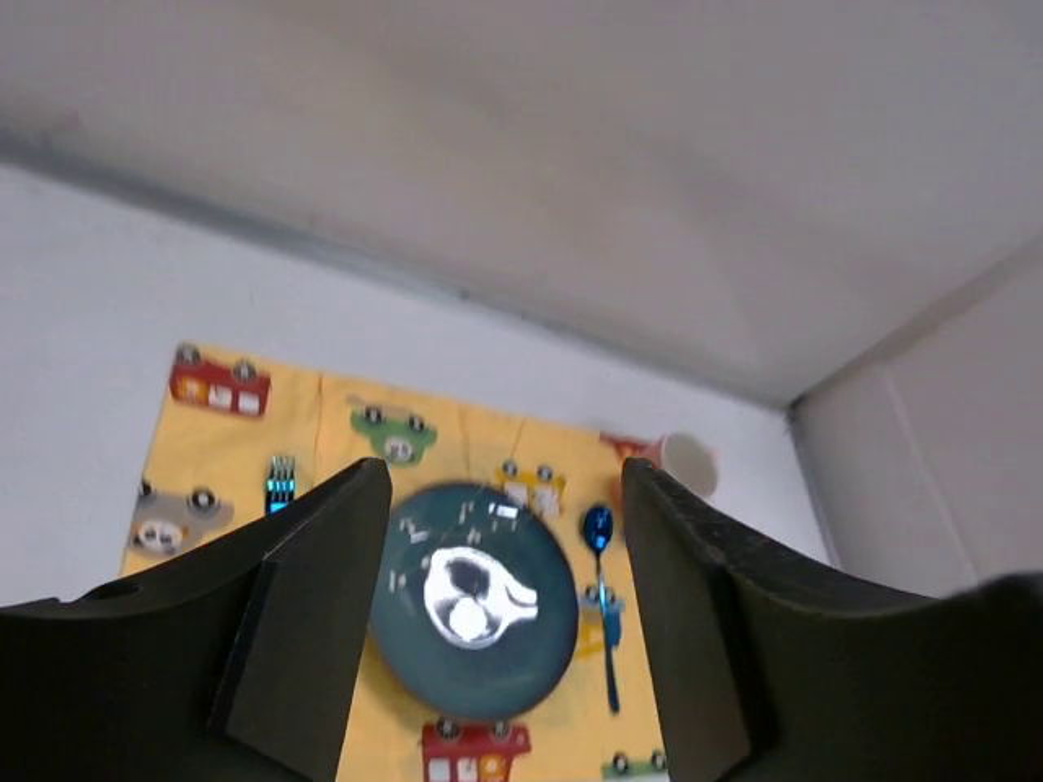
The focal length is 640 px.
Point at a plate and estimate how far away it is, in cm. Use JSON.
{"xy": [476, 606], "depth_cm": 57.5}
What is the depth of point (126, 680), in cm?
5.5
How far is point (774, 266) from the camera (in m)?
0.799
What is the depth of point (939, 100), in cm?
61.7
